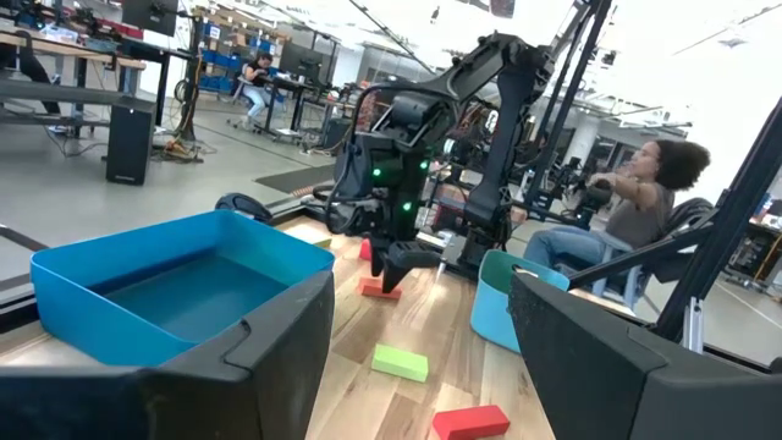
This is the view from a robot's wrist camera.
Measured left/right from the fingertips, the green block near x=395, y=361 sits 1cm left.
The side-to-side move that centers the gripper on the blue tray near x=144, y=289 is 29cm left.
Relative to my fingers, the pink-red block near x=484, y=419 is on my right.
